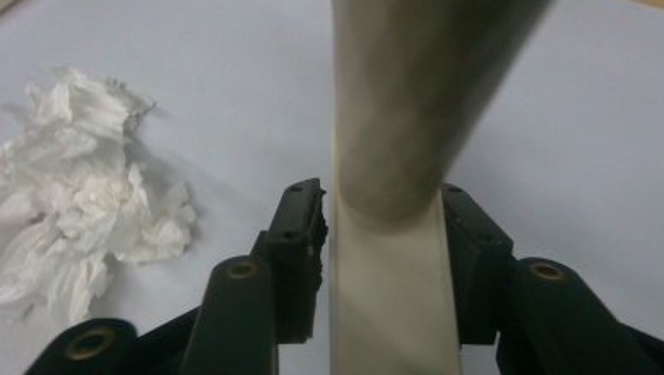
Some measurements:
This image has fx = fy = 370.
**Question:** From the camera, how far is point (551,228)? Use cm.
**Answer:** about 16.9 centimeters

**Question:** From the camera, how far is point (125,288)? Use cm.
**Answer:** about 17.1 centimeters

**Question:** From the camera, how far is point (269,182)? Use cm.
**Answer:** about 19.0 centimeters

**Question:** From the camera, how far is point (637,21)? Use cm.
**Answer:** about 21.9 centimeters

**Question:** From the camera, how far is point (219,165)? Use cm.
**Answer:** about 19.7 centimeters

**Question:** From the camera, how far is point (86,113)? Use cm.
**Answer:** about 19.4 centimeters

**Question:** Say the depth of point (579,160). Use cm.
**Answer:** about 18.3 centimeters

